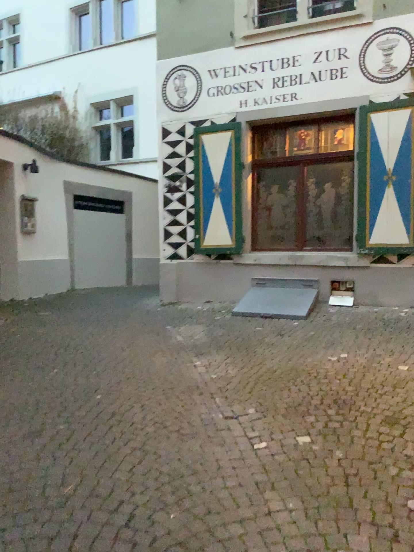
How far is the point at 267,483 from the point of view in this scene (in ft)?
7.38

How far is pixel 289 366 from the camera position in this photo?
3973mm

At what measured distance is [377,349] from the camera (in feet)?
13.8

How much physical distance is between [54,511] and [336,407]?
75.2 inches

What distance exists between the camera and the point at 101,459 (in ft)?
7.83

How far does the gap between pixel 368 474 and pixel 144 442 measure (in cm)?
121

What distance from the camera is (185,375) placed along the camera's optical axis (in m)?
3.87

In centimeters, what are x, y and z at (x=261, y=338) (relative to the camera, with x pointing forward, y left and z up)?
(495, -59, -74)

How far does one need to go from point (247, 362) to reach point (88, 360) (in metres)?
1.45

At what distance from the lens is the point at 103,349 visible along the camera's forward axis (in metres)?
4.52

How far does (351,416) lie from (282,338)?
6.39ft

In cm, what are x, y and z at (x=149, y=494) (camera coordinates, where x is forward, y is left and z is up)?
(211, 26, -103)

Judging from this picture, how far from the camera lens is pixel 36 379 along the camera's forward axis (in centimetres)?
356

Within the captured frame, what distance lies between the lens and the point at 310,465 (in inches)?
94.5

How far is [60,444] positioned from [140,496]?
670 mm

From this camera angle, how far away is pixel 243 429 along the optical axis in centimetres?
284

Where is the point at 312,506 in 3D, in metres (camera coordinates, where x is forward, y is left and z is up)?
(2.06, -0.48, -1.07)
